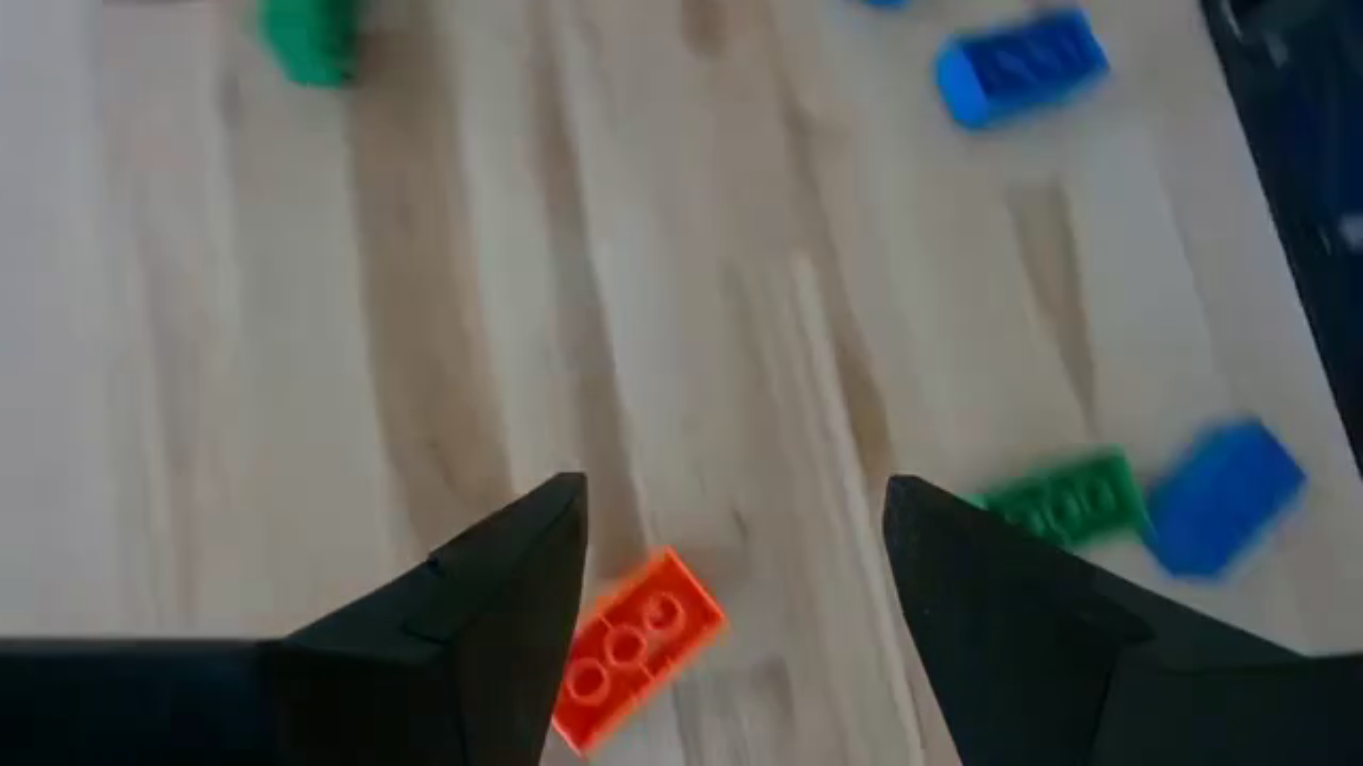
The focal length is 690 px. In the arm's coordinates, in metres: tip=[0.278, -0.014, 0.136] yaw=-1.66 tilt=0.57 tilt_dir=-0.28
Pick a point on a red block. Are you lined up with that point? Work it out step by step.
Red block: pixel (635, 643)
Where the gripper would land: (664, 525)
Offset right in the picture ~ -0.012 m
Offset up in the picture ~ -0.039 m
Picture right, in the arm's axes = (cos(yaw), sin(yaw)) = (cos(-1.66), sin(-1.66)) = (-0.089, -0.996)
Picture up, in the arm's axes = (-sin(yaw), cos(yaw)) = (0.996, -0.089)
Move = offset right * picture right + offset up * picture up = -0.012 * (-0.089, -0.996) + (-0.039) * (0.996, -0.089) = (-0.038, 0.015) m
Target = tip + move = (0.278, -0.014) + (-0.038, 0.015) = (0.240, 0.001) m
Length of the move = sqrt((-0.038)**2 + 0.015**2) = 0.041 m
Lined up (within 0.02 m)? 0.041 >= 0.02, so no
